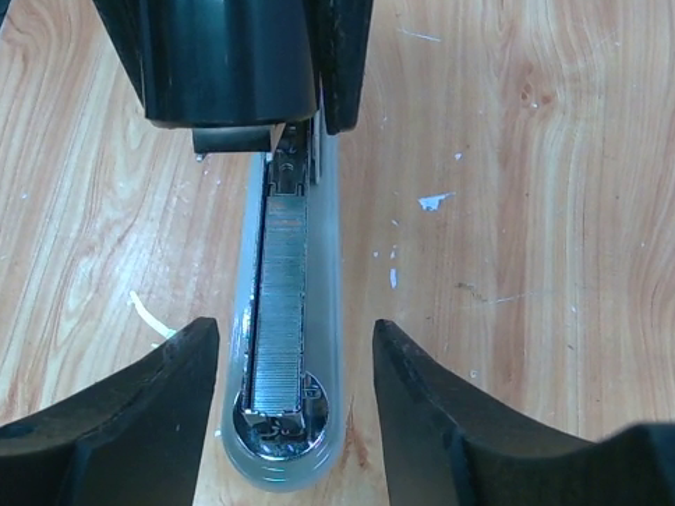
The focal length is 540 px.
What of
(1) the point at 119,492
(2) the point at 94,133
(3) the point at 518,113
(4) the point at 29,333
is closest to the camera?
(1) the point at 119,492

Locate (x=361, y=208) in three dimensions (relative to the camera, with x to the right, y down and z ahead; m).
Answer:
(0.011, -0.021, 0.256)

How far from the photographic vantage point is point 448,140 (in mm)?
270

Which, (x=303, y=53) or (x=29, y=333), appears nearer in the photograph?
(x=303, y=53)

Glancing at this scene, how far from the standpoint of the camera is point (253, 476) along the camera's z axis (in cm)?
14.8

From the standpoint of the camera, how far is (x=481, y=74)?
0.283 m

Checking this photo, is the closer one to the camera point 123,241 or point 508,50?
point 123,241

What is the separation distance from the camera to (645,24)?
30.1cm

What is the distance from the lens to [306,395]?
15.2 centimetres

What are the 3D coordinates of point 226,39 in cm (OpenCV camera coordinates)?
(-1.5, -2.9, 7.4)

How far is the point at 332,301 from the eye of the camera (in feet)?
0.571

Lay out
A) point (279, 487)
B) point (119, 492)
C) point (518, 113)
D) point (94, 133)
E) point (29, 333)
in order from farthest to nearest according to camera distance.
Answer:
point (518, 113)
point (94, 133)
point (29, 333)
point (279, 487)
point (119, 492)

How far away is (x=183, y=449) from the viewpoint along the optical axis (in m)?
0.109

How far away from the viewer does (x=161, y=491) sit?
0.094 meters

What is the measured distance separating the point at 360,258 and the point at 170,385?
15.6 cm

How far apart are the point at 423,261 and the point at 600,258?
8.5 centimetres

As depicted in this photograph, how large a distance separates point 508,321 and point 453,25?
158mm

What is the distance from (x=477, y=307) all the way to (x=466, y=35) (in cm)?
14.6

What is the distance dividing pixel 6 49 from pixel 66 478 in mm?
277

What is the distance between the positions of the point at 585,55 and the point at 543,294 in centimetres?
13.6

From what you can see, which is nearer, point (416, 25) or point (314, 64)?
point (314, 64)

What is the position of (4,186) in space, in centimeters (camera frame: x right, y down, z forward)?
(-15.4, -3.1, 24.4)

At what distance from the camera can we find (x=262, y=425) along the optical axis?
143 mm
